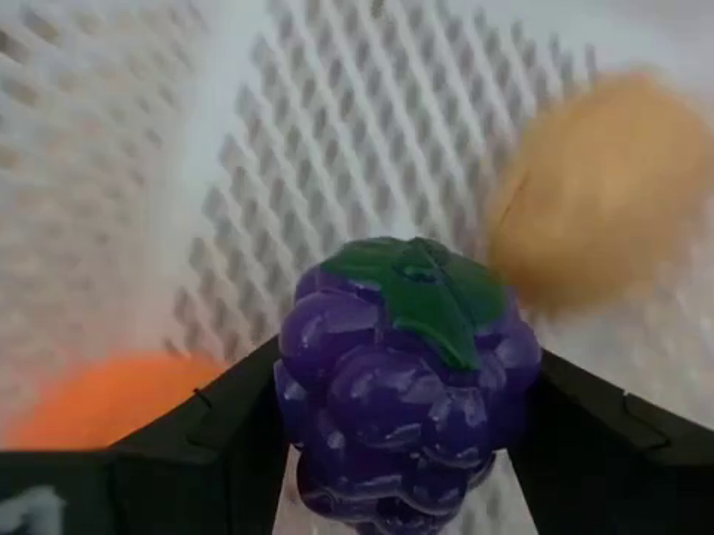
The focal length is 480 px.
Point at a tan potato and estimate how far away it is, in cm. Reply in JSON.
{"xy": [597, 207], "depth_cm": 10.3}
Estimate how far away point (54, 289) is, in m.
0.133
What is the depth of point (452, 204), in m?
0.133
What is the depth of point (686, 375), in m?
0.136
